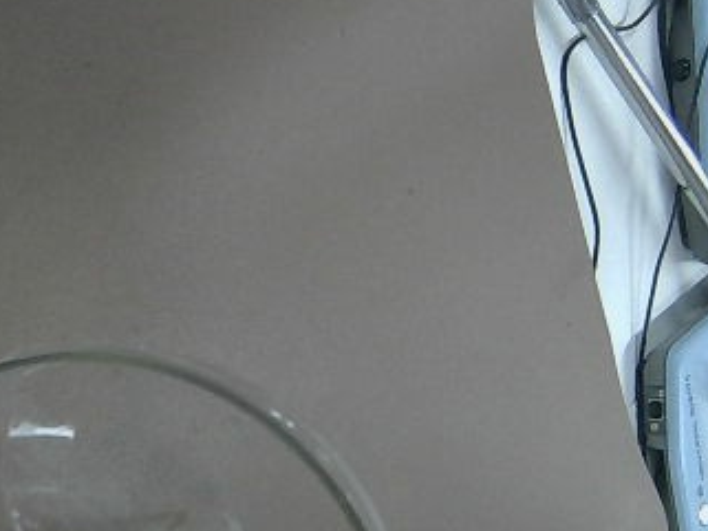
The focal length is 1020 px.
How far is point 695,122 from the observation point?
785 millimetres

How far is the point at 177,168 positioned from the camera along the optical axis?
26.9 cm

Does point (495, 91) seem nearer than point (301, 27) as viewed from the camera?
No

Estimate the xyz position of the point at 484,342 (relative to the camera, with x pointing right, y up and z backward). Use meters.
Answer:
(0.048, -0.029, -0.386)

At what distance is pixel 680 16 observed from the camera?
0.80 m

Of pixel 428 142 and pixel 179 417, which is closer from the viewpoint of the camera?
pixel 179 417

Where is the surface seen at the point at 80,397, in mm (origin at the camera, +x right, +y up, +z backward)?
(-65, -31, -237)

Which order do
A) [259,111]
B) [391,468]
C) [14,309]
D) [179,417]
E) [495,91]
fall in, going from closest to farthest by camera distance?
1. [14,309]
2. [179,417]
3. [259,111]
4. [391,468]
5. [495,91]

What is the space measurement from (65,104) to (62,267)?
1.54 inches

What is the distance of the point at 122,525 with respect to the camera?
0.794 ft

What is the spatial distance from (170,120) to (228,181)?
0.082 ft

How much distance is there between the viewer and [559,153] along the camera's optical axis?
1.449ft

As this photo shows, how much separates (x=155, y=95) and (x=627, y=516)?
31.2 centimetres

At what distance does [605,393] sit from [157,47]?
0.28 metres

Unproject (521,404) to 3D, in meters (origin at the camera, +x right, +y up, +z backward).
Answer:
(0.064, -0.054, -0.404)

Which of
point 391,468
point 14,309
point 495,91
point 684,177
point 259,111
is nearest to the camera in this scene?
point 14,309

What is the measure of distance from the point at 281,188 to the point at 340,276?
37 millimetres

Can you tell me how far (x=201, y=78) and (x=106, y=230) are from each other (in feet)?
0.18

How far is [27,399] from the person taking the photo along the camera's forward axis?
22.5 centimetres

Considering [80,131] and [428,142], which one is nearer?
[80,131]

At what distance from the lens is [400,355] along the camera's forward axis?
0.34 metres

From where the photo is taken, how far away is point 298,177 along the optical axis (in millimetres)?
308

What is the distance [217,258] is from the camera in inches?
10.94
